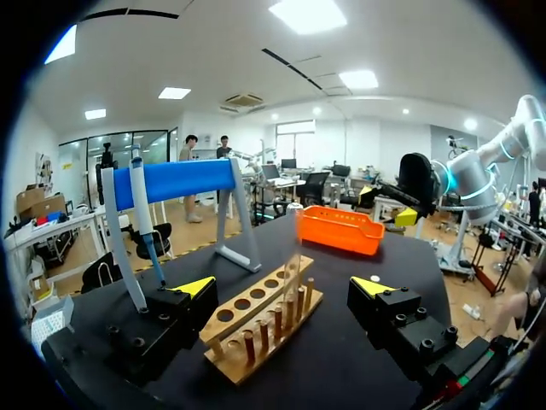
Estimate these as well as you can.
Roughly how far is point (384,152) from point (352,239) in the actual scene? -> 4.9m
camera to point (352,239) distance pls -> 0.5m
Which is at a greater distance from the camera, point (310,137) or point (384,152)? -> Point (310,137)
